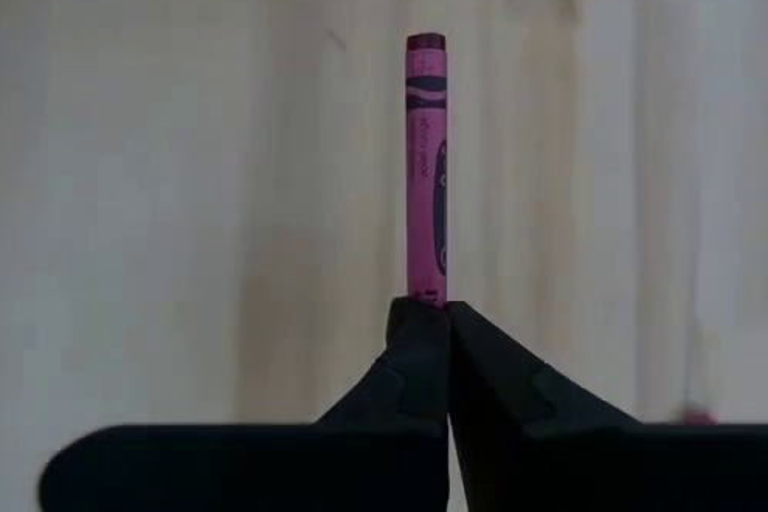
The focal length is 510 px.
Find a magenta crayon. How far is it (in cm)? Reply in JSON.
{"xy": [424, 155], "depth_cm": 10.2}
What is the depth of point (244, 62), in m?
0.178
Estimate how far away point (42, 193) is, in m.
0.172
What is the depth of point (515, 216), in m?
0.183
